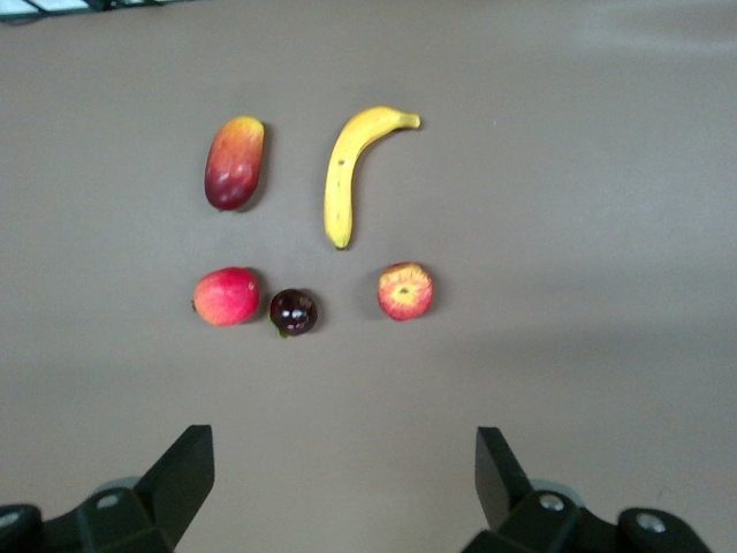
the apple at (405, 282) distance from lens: 52.6 centimetres
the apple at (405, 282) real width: 6.6 centimetres
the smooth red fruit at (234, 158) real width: 6.3 centimetres
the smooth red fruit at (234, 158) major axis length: 11.6 centimetres
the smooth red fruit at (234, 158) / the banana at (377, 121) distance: 18.0 centimetres
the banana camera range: 54.8 centimetres
